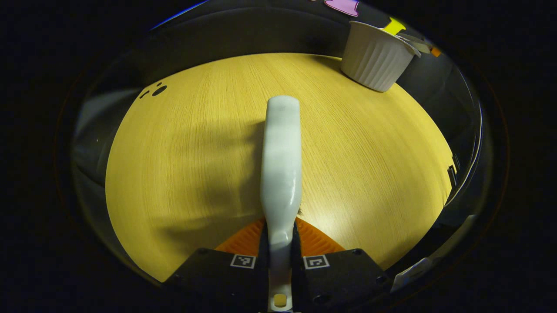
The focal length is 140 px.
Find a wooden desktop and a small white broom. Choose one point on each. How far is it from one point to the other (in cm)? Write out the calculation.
Wooden desktop: at (182, 165), depth ≈ 16.0 cm
Small white broom: at (281, 165), depth ≈ 11.3 cm
Difference in the image plane ≈ 13.5 cm
Depth difference = 16.0 - 11.3 = 4.7 cm
Distance = √(difference in the image plane² + depth difference²) = √(13.5² + 4.7²) = 14.3 cm
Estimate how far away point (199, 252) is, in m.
0.060
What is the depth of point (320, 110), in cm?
20.4
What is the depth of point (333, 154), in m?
0.174
